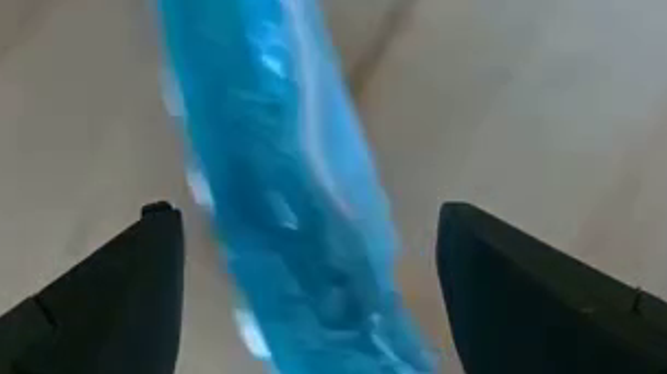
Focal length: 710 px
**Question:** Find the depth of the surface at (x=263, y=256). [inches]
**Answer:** Roughly 5.0 inches.

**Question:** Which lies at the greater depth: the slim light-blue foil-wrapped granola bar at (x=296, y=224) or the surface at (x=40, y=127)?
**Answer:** The surface at (x=40, y=127).

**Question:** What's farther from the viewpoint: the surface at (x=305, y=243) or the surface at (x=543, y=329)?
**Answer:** The surface at (x=305, y=243).

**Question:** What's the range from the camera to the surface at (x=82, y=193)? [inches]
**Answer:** Roughly 5.8 inches.

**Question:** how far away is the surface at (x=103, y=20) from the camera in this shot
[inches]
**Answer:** Roughly 5.5 inches.

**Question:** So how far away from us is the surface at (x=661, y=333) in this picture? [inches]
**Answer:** Roughly 2.9 inches.

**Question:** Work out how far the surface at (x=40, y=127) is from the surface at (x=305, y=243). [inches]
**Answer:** Roughly 2.5 inches.

